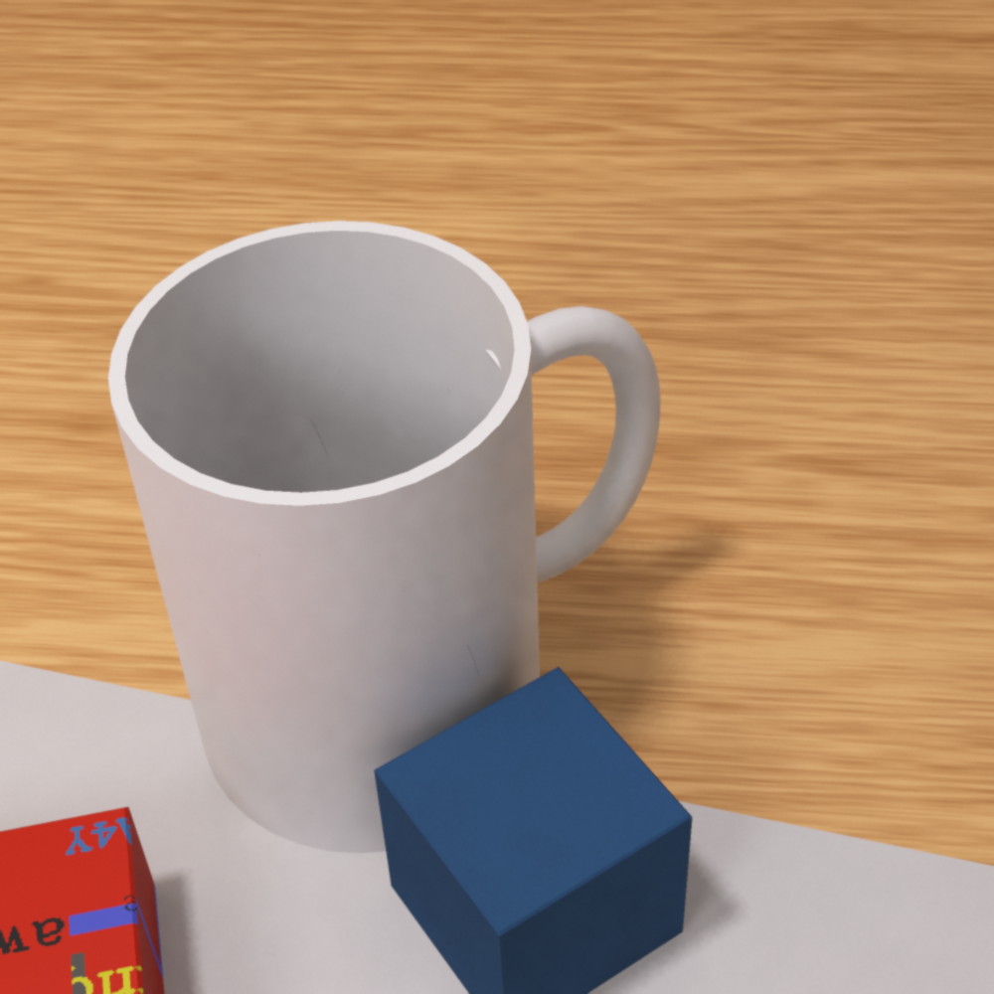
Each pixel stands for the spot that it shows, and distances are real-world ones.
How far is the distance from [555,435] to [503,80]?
0.554 ft

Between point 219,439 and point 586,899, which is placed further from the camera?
point 219,439

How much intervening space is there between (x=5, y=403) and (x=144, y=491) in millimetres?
177

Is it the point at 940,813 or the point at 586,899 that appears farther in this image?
the point at 940,813

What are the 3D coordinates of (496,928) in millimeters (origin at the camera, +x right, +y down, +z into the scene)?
(0, 78, 319)

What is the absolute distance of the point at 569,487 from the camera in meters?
0.46

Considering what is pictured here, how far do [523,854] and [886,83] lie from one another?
1.117 feet

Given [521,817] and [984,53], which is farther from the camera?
[984,53]

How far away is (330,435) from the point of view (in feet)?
1.29

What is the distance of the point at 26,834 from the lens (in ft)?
1.15

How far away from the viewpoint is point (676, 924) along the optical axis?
0.36 meters

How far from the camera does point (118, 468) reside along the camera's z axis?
0.47 meters

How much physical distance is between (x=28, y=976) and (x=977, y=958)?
0.19m

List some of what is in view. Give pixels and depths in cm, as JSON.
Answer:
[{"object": "mug", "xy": [369, 573], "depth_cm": 31.6}]

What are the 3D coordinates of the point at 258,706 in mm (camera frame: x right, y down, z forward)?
(-47, 41, 349)

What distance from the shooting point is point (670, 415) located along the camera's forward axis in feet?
1.55

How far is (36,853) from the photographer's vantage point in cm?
34.7

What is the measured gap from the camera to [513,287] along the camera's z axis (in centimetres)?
51.0
